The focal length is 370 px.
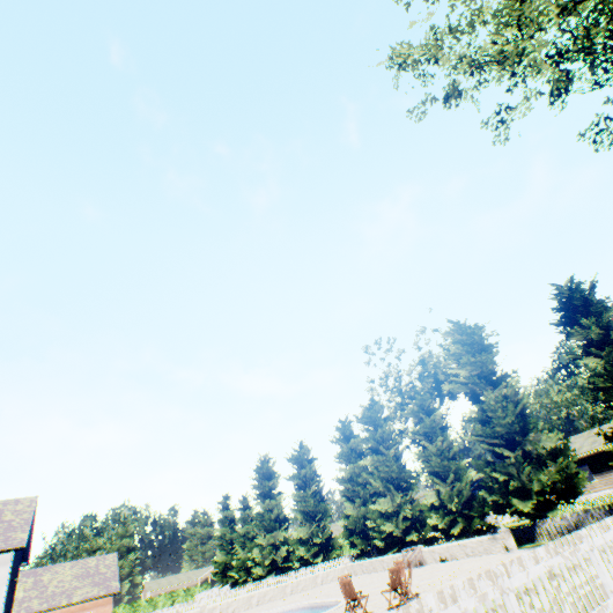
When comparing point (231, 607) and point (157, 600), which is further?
point (157, 600)

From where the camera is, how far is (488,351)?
24.6m

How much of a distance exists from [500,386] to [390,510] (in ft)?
40.2

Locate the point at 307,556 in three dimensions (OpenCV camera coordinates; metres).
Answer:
(0.21, 22.38, 32.73)

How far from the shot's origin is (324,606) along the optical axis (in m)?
18.1

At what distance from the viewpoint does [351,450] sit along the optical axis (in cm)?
3368

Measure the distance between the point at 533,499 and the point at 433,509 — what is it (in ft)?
24.5

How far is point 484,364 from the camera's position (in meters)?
23.2

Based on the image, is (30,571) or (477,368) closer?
(477,368)

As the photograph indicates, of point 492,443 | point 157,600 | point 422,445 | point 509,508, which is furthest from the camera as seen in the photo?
point 157,600

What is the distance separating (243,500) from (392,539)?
93.8 ft

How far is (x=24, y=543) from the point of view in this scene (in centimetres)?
2752

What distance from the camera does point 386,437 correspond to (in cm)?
2961

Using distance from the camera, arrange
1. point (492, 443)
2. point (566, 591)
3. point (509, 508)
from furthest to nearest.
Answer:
point (492, 443), point (509, 508), point (566, 591)

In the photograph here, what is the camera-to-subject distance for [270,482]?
1728 inches

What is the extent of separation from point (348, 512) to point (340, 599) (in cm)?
1458

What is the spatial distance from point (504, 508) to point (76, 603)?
45925mm

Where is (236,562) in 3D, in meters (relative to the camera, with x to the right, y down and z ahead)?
(-8.29, 31.29, 45.25)

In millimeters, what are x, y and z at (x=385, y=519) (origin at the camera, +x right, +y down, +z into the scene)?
(5870, 15529, 26331)

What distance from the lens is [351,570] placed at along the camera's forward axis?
27.6 meters

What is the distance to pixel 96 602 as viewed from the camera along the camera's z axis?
4187cm

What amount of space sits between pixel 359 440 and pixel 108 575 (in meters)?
37.9

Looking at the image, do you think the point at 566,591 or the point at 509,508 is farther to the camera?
the point at 509,508
